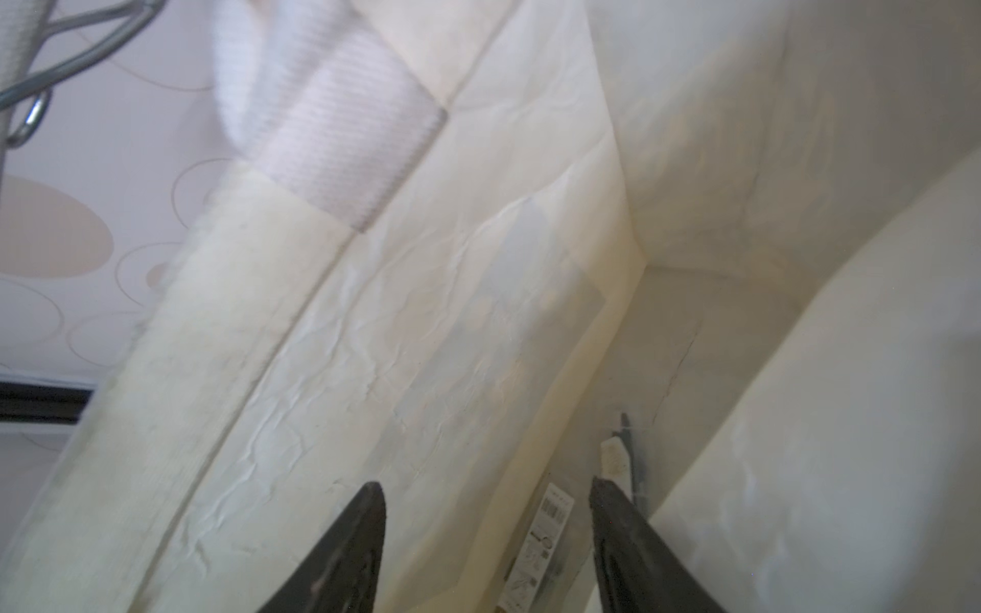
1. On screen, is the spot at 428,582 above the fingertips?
no
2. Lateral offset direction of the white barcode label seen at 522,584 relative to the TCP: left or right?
right
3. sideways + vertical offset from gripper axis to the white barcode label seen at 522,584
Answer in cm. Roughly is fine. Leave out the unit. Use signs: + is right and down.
3, 23
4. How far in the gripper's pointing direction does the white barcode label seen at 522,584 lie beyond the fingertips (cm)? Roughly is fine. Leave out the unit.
9
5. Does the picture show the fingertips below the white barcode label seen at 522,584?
no
